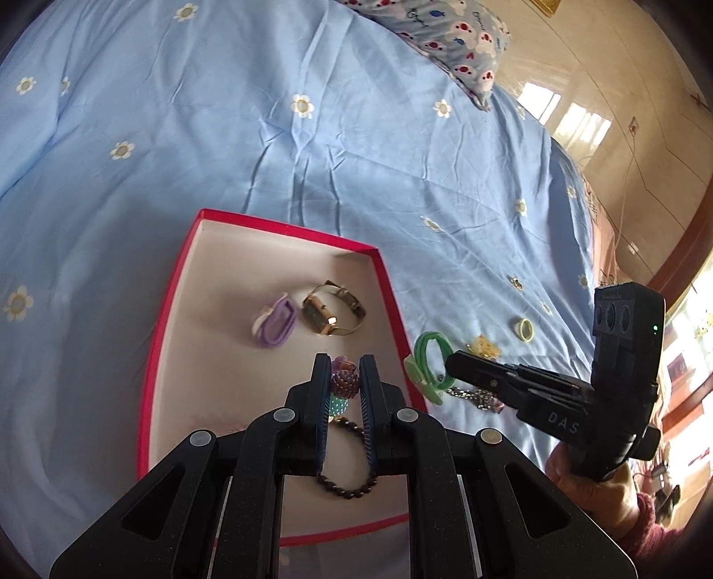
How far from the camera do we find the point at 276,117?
392 millimetres

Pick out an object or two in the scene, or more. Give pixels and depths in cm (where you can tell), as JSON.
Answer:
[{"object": "red box", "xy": [288, 230], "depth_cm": 29.2}, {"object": "purple hair tie", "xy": [274, 322]}, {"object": "colourful bead bracelet", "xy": [343, 385]}, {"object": "gold watch", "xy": [332, 309]}, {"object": "dark bead bracelet", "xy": [348, 483]}]

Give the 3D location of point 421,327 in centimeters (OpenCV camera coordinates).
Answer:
(9.2, 4.1, 31.6)

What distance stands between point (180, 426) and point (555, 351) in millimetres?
565

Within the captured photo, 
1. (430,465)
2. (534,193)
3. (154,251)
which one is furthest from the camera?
(534,193)

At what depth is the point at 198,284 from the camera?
22.7 centimetres

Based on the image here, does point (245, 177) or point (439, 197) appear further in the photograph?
point (439, 197)

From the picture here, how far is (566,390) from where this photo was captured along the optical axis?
14.7cm

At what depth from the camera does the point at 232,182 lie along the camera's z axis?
378mm

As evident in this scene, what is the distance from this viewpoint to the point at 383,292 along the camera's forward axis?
0.990ft

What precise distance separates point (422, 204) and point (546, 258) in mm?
447

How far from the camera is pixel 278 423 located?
75mm

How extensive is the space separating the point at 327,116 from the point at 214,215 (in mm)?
314

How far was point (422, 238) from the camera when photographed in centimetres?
44.6

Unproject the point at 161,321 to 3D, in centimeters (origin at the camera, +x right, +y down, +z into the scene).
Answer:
(-13.1, 2.1, 16.6)

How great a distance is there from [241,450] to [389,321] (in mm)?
233

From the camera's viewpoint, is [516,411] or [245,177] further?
[245,177]

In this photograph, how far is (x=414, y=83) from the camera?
0.45 m
